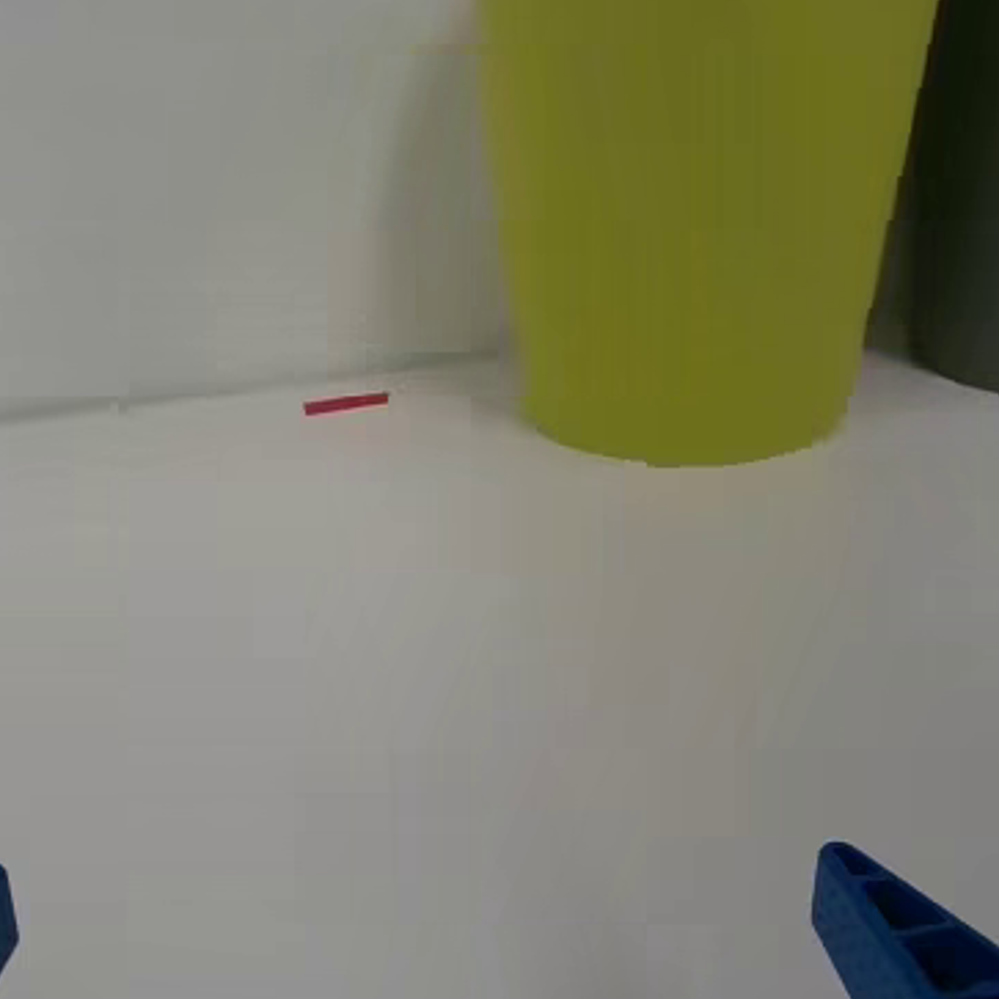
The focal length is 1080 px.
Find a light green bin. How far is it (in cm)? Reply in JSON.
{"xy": [700, 147], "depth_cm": 40.9}
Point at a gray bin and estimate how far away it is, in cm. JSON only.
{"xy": [992, 202], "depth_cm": 49.4}
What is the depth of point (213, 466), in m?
0.528
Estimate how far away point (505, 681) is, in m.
0.355
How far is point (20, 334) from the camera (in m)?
0.585
